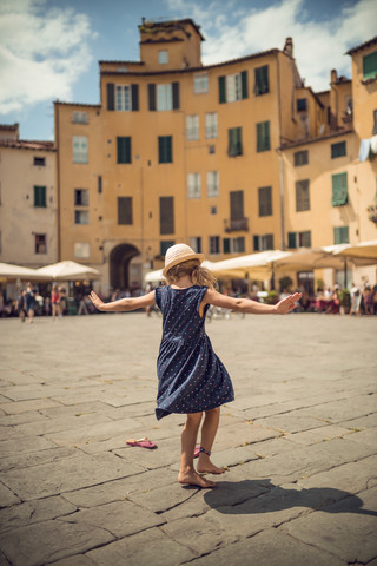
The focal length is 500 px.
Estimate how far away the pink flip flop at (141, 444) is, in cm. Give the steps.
Opposite edges: (126, 441), (157, 446)
True size: about 22.3 cm
Size in the image = sqrt((157 - 126)^2 + (446 - 441)^2) = 31 px
Depth = focal length * true size / size in the image = 500 * 22.3 / 31 = 359.7 cm
